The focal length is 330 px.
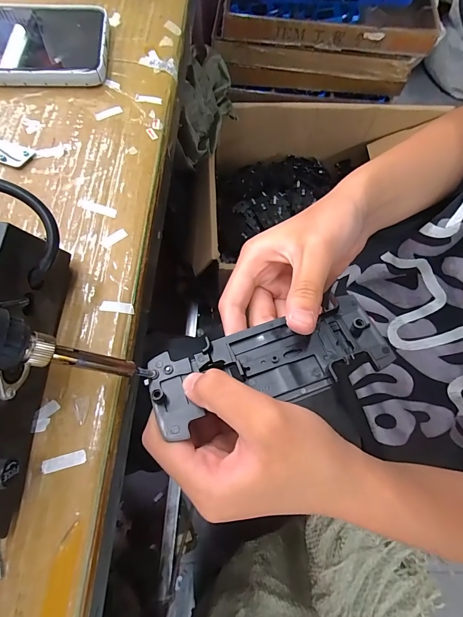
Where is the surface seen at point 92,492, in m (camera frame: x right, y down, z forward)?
(-0.067, 0.088, 0.160)

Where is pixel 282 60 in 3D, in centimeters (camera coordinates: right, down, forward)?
(11.8, -57.4, 74.7)

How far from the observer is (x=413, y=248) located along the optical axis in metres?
0.290

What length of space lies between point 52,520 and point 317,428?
0.130 metres

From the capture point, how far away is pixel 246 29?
2.259 ft

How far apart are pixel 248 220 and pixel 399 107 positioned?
47.7 cm

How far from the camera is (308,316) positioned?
0.560 ft

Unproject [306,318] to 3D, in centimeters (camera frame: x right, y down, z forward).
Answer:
(3.8, 0.5, 17.0)

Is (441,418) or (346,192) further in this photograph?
(441,418)

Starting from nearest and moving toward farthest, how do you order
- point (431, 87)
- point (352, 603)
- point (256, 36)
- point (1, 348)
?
point (1, 348) → point (352, 603) → point (256, 36) → point (431, 87)

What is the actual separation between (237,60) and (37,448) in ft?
2.858

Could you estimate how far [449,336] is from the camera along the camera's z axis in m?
0.297

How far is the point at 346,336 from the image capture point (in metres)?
0.188

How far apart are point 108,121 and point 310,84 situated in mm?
759

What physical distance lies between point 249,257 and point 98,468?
14.0cm

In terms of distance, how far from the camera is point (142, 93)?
244 mm

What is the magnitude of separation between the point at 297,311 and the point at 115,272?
110mm

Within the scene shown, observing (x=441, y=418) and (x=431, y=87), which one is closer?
(x=441, y=418)

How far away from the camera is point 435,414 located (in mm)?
308

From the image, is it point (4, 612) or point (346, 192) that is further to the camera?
point (346, 192)

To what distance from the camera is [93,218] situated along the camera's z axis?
20.5 cm

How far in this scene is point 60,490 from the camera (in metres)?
0.157

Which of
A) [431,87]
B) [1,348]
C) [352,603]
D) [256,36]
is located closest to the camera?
[1,348]
